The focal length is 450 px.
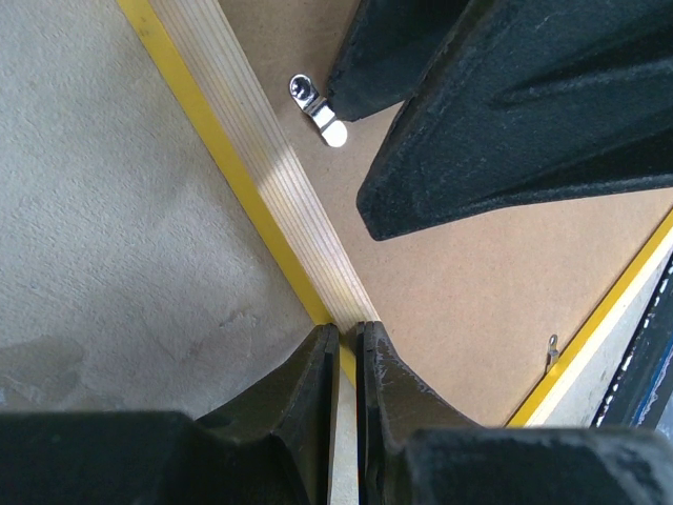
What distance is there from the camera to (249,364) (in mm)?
149

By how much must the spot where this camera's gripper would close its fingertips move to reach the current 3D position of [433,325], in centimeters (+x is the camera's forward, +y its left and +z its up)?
(3.6, -3.6, -0.4)

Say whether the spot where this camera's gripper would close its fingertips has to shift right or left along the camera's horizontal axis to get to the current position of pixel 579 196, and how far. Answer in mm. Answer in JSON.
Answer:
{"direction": "right", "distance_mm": 42}

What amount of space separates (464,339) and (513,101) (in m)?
0.143

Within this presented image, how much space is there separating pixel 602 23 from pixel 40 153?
116 millimetres

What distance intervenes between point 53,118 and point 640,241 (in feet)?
1.033

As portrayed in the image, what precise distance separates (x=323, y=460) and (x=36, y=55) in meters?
0.108

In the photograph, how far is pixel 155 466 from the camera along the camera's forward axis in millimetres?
32

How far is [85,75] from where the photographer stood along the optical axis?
110 millimetres

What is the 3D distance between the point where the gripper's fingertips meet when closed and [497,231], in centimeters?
9.0

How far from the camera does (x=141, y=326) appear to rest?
12.8 centimetres

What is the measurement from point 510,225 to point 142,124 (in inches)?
6.01

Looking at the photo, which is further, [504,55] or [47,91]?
[47,91]

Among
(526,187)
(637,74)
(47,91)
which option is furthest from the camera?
(47,91)

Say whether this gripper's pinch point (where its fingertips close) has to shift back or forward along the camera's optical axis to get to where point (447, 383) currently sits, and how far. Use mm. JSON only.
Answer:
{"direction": "forward", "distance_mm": 47}

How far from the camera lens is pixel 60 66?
0.353 feet

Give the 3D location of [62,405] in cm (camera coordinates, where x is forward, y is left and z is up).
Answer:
(12.1, 7.0, -3.9)

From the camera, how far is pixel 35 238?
0.111 m

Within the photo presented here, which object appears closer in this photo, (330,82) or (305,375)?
(305,375)

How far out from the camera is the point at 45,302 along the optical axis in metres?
0.115

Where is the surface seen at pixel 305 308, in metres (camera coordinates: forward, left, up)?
(0.155, 0.010, -0.019)

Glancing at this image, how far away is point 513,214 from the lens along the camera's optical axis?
0.654 feet

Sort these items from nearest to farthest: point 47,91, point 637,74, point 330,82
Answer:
point 637,74 < point 47,91 < point 330,82

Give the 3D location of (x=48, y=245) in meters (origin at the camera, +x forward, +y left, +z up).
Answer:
(0.113, 0.068, 0.002)

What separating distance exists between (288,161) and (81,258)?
0.188 ft

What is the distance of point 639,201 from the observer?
268 millimetres

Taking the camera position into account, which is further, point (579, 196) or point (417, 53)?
point (417, 53)
